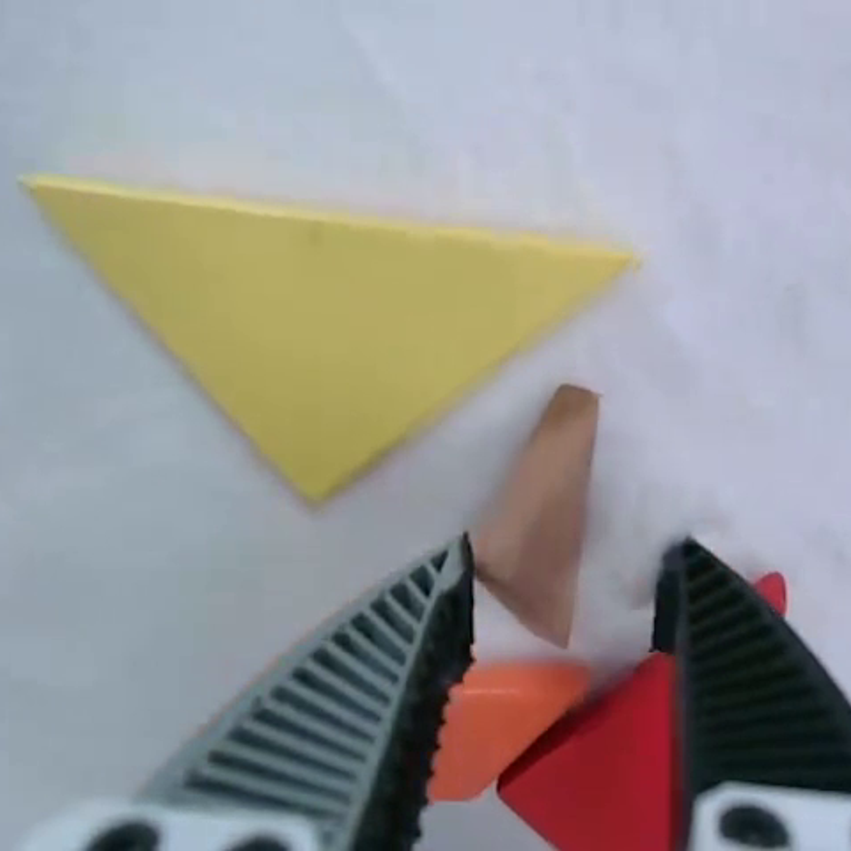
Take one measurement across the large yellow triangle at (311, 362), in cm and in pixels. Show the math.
Actual size ~ 4.8 cm
Endpoints: (296, 488), (330, 215)
Size in the image = sqrt((330 - 296)**2 + (488 - 215)**2) = 275 px
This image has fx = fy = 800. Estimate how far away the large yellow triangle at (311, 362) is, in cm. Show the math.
Depth = focal length * actual size / size in the image = 800 * 4.8 / 275 = 14.0 cm
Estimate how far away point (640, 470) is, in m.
0.14
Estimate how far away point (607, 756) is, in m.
0.15
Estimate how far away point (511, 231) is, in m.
0.13
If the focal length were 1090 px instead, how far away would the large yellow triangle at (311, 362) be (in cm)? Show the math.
Depth = focal length * actual size / size in the image = 1090 * 4.8 / 275 = 19.0 cm
